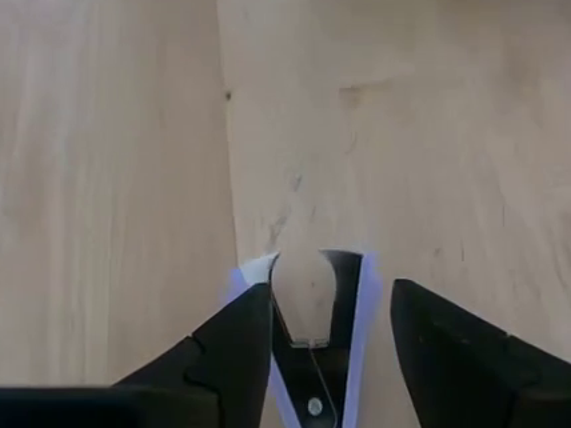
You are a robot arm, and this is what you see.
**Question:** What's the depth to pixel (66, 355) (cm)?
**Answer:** 14.5 cm from the camera.

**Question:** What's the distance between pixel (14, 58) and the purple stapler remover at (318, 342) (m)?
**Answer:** Straight line: 0.194 m.

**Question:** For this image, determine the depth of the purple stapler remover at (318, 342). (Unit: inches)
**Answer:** That's 5.0 in.

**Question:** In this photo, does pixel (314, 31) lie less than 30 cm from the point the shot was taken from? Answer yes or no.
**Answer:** Yes

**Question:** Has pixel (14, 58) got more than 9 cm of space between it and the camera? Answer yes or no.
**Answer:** Yes

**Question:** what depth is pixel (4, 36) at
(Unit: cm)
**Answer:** Approximately 21.1 cm.

